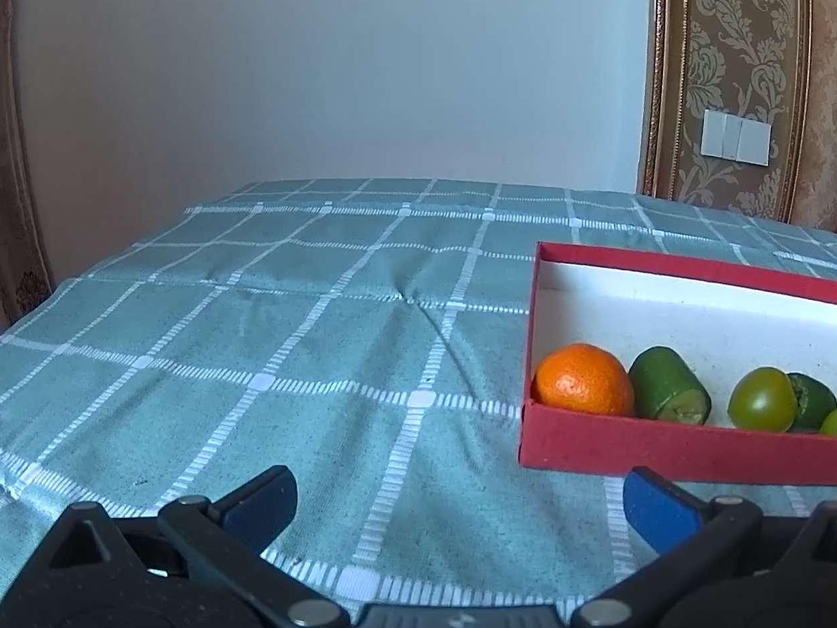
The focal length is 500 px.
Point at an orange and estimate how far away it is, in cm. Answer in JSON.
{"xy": [577, 377], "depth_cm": 18.8}
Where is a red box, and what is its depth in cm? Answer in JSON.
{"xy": [626, 301], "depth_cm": 33.2}
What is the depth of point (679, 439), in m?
0.18
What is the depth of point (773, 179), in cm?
83.5
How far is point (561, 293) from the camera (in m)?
0.34
